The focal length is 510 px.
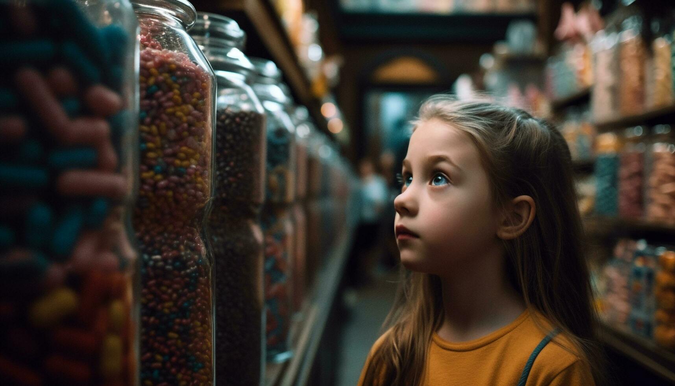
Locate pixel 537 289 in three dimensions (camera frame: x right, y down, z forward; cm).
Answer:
(28, 13, 71)

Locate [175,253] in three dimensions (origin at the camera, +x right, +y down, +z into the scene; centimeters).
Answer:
(-16, 6, 51)

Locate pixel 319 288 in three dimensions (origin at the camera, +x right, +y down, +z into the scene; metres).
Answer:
(-0.06, 0.32, 1.75)

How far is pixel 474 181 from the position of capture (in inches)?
26.1

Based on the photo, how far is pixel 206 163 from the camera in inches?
20.9

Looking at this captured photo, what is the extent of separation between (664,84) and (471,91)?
1148 millimetres

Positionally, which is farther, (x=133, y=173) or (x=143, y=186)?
(x=143, y=186)

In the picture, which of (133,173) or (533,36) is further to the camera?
(533,36)

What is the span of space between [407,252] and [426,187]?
87 millimetres

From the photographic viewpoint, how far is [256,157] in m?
0.73

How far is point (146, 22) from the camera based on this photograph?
545 millimetres

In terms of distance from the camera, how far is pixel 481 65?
16.6 feet

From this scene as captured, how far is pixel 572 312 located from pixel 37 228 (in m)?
0.68

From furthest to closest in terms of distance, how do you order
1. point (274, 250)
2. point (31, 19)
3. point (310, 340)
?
point (310, 340) > point (274, 250) > point (31, 19)

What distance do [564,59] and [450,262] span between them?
101 inches

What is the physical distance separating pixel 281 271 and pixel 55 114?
2.29ft

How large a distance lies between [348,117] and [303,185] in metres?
5.54

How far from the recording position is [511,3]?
613 centimetres

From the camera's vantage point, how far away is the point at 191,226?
541mm

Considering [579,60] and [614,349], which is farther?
[579,60]

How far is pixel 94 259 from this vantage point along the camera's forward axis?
0.33 metres

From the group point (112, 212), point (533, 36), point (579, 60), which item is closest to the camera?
point (112, 212)

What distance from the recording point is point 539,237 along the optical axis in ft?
2.37
